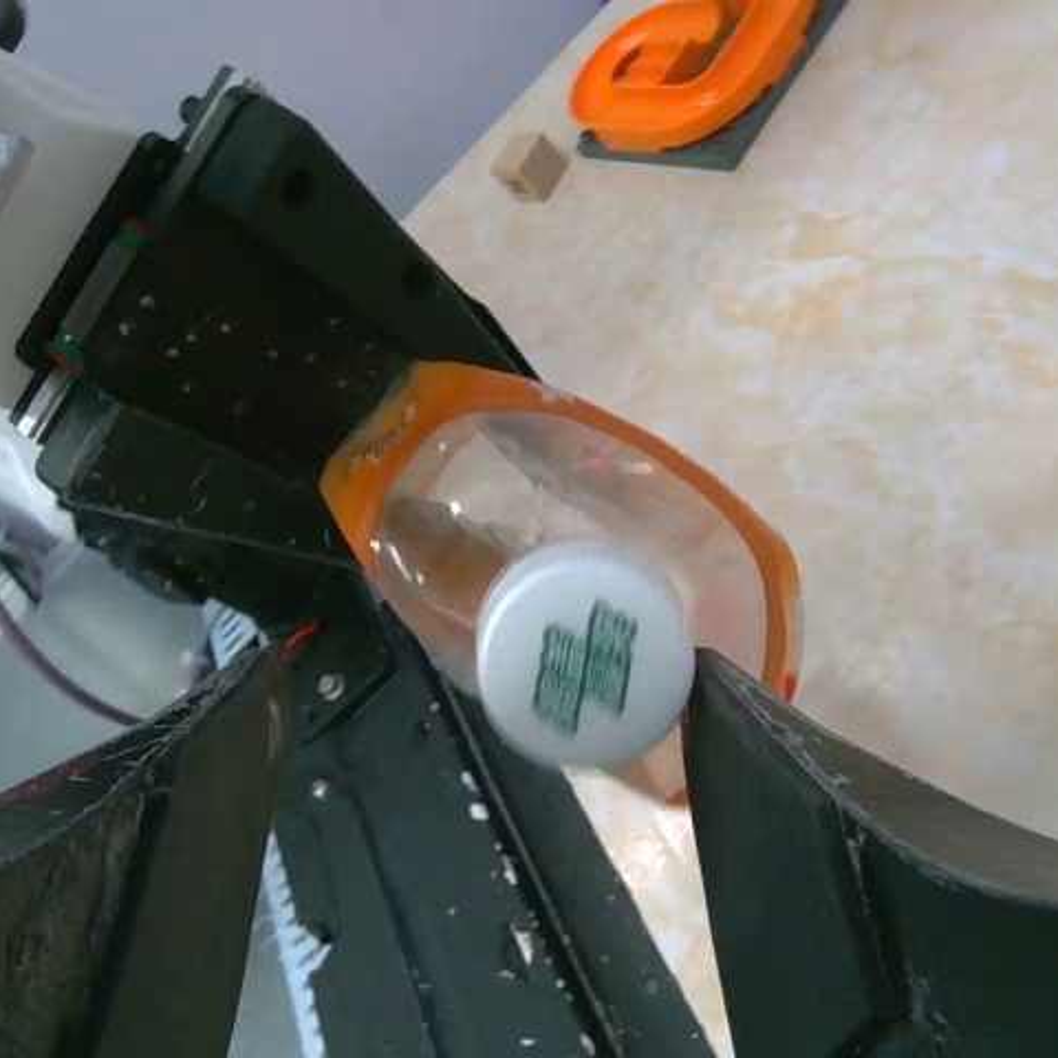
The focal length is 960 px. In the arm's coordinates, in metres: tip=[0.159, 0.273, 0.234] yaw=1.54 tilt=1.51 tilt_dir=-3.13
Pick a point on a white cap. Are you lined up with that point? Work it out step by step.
White cap: pixel (583, 684)
Going straight down, the gripper lands at: (903, 942)
Gap right in the image: about 0.021 m, ignoring height (the point only appears left of the landing spot because of the viewpoint)
Gap up in the image: about -0.011 m, ignoring height (the point only appears above the landing spot because of the viewpoint)
Image right, in the arm's axes = (cos(yaw), sin(yaw)) = (cos(1.54), sin(1.54)) = (0.031, 1.000)
Image up, in the arm's axes = (-sin(yaw), cos(yaw)) = (-1.000, 0.031)
Move = gap right * image right + gap up * image up = 0.021 * (0.031, 1.000) + (-0.011) * (-1.000, 0.031) = (0.012, 0.021) m
Goal = tip + move = (0.159, 0.273) + (0.012, 0.021) = (0.171, 0.294) m
Distance to move = sqrt(0.012^2 + 0.021^2) = 0.024 m
Lined up (within 0.02 m)? 0.024 >= 0.02, so no
